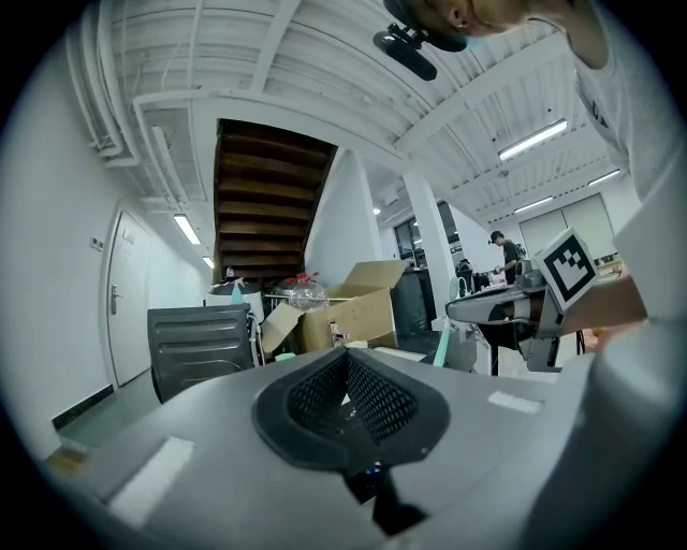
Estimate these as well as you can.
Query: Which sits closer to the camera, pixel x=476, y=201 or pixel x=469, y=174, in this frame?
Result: pixel x=469, y=174
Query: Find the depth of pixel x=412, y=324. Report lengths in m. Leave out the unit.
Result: 1.4
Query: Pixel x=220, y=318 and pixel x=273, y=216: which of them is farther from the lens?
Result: pixel x=273, y=216
